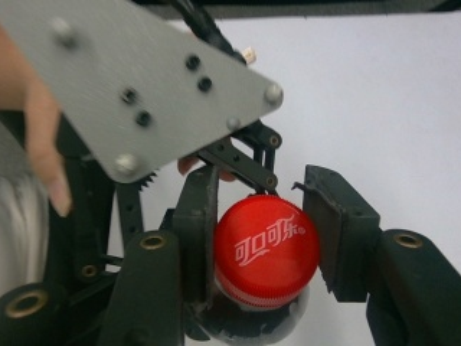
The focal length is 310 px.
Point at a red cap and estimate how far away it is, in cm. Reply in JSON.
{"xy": [267, 250], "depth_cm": 8.4}
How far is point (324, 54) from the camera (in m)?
0.427
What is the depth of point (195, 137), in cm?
10.4
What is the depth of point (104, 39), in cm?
8.8
